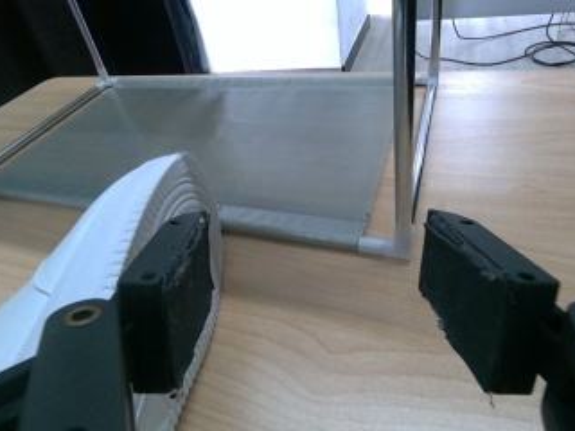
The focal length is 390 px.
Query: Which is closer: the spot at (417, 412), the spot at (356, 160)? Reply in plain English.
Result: The spot at (417, 412) is nearer.
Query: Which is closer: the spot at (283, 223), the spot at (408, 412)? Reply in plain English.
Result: The spot at (408, 412), by the look of it.
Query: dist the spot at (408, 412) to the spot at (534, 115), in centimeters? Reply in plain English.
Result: 30.8 cm or so.
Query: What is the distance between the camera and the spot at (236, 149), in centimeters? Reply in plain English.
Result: That's 39.7 cm.
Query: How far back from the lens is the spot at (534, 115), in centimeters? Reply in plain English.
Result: It's 36.5 cm away.
